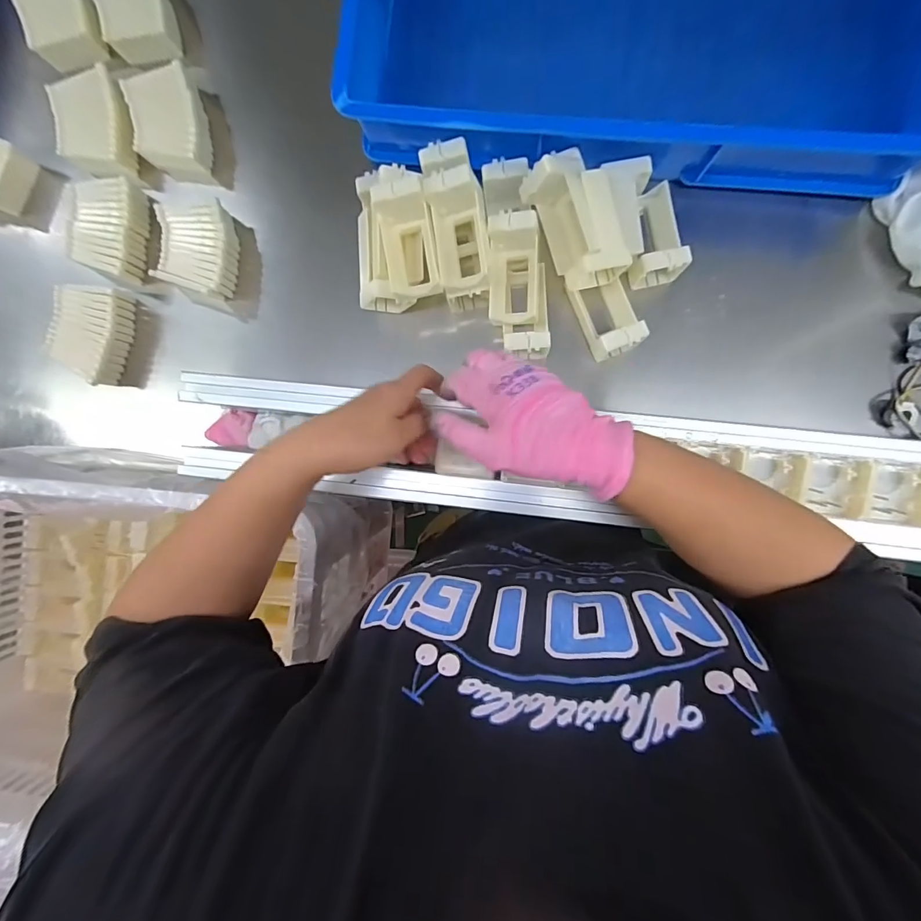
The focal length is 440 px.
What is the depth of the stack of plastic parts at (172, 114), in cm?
53.4
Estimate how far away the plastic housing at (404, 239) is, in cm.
46.1
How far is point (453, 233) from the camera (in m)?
0.433
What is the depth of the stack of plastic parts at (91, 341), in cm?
54.5
